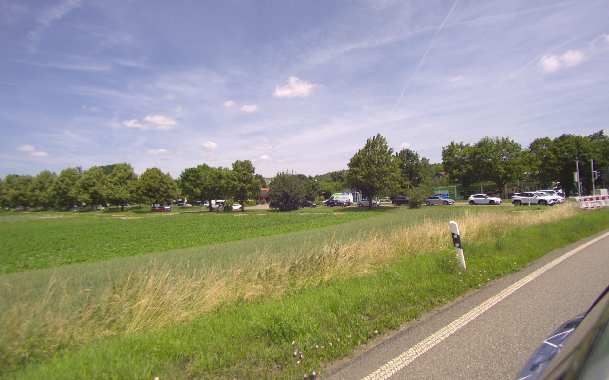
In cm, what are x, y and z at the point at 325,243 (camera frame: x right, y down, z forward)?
(127, 276, 1577)

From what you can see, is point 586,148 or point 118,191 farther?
point 118,191

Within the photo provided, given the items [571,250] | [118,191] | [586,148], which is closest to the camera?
[571,250]

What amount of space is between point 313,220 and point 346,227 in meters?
8.40

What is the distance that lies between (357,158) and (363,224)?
902 inches

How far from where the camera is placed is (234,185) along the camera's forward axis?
54.9 m

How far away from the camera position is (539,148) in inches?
2350

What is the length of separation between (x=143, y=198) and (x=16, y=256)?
53823 millimetres

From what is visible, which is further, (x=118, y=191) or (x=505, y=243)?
(x=118, y=191)

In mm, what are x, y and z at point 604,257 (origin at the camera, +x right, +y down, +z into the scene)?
(6698, 1504, 6944)

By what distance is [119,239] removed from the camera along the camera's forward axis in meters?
24.1

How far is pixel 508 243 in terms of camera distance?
27.4 feet

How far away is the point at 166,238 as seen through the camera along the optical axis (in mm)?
22353

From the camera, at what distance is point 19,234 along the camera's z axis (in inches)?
1141

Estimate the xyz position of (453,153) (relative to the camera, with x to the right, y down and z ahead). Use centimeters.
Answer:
(3191, -670, 6556)

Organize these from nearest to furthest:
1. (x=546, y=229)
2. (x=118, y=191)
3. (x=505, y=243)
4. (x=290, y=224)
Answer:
(x=505, y=243)
(x=546, y=229)
(x=290, y=224)
(x=118, y=191)

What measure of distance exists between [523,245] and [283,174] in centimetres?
4789

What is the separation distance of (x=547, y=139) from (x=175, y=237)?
2671 inches

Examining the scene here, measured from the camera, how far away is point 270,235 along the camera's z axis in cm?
2178

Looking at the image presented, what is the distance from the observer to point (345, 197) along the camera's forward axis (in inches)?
2510

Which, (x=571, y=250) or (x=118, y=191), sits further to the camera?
(x=118, y=191)

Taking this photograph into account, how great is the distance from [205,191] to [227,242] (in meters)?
42.8

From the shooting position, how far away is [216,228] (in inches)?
1186
